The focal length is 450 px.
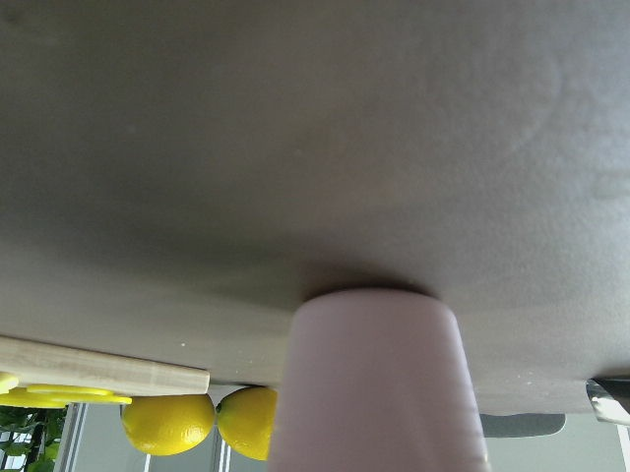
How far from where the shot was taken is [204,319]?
0.192 metres

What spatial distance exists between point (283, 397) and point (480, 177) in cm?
9.0

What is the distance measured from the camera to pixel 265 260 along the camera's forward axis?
0.412 feet

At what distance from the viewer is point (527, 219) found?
9.8cm

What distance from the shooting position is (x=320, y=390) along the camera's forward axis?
12.5 centimetres

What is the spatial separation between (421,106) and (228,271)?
8.7cm

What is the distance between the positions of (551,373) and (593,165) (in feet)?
0.881

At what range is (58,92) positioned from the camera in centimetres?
6.6

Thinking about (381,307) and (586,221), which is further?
(381,307)

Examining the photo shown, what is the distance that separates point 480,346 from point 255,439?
0.264 m

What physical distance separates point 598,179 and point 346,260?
0.062 meters

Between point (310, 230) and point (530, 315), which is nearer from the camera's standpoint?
point (310, 230)

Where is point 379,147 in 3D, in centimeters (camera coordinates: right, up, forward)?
(1.0, 1.4, 7.5)

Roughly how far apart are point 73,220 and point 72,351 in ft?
0.662

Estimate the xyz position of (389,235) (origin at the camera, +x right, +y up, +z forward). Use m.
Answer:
(0.017, 0.000, 0.107)

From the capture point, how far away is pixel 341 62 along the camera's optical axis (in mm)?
59

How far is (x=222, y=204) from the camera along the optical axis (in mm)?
96

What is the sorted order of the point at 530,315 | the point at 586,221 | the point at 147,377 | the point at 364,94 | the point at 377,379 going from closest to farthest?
the point at 364,94
the point at 586,221
the point at 377,379
the point at 530,315
the point at 147,377

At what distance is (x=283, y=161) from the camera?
8.0cm

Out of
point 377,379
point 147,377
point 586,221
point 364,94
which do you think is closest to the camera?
point 364,94

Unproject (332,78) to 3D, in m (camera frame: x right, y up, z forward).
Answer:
(0.002, 0.021, 0.061)

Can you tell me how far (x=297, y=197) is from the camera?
9.2 cm

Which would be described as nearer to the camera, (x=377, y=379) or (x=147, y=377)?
(x=377, y=379)
